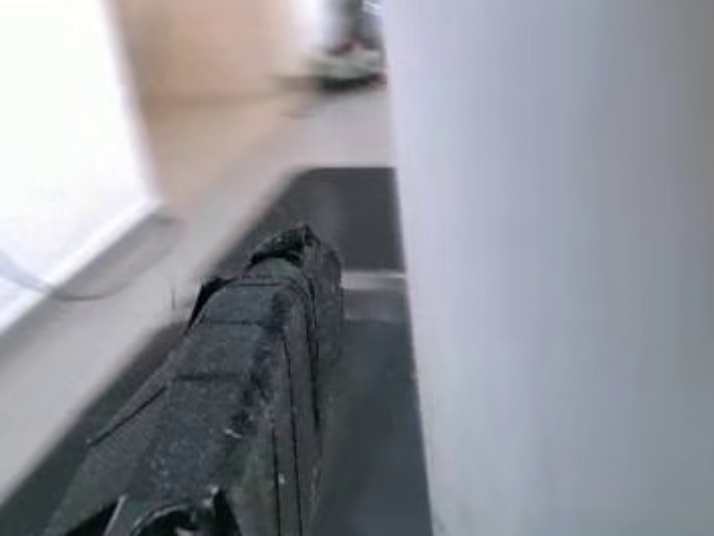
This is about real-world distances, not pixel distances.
**The point at <299, 289> and the point at <192, 524>: distance?**
1 in.

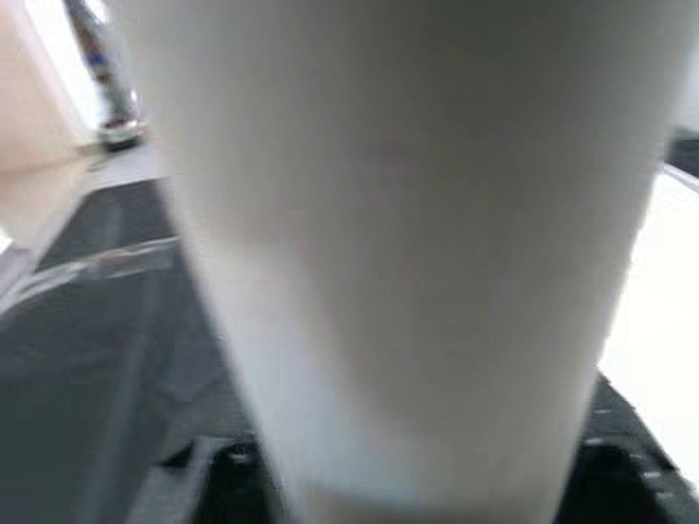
**The point at <428, 175> and the point at <202, 49>: distance?**
1 in.

